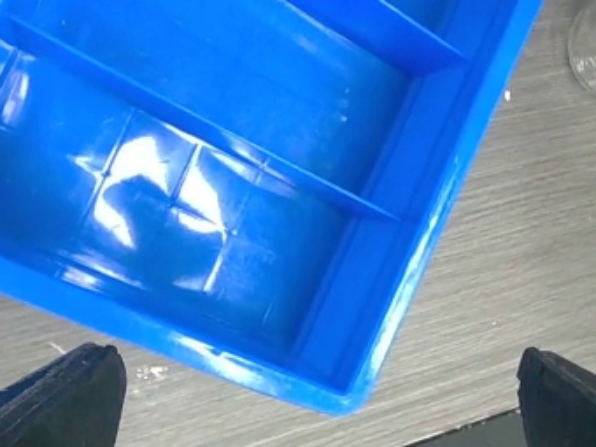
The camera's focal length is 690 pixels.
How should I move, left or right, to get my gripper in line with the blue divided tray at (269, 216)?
left
